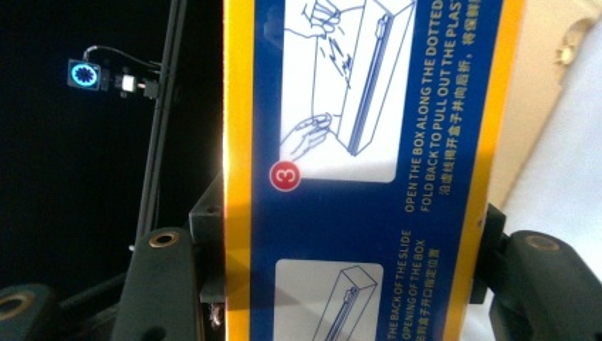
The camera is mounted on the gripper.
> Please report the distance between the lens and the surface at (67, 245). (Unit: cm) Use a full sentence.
Seen from the camera, the surface at (67, 245) lies at a depth of 92.6 cm.
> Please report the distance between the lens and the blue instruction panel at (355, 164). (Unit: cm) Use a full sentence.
Seen from the camera, the blue instruction panel at (355, 164) lies at a depth of 6.6 cm.
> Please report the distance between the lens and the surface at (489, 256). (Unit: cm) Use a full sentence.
Seen from the camera, the surface at (489, 256) lies at a depth of 7.4 cm.
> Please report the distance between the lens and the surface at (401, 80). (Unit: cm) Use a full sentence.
Seen from the camera, the surface at (401, 80) lies at a depth of 6.2 cm.
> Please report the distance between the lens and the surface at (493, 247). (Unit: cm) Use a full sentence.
Seen from the camera, the surface at (493, 247) lies at a depth of 7.4 cm.
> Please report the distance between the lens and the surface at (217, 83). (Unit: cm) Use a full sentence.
Seen from the camera, the surface at (217, 83) lies at a depth of 98.4 cm.
